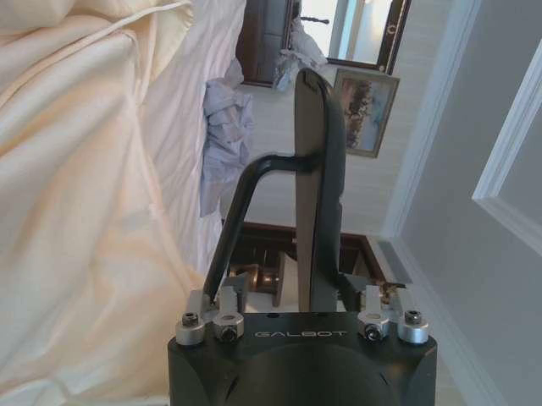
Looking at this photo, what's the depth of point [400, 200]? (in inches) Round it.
148in.
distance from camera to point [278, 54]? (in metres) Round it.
2.65m.
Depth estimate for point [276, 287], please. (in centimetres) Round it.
266cm.
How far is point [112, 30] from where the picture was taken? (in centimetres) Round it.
26cm.
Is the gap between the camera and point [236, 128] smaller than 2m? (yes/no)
Yes.
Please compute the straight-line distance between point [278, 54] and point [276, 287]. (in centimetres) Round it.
185cm.
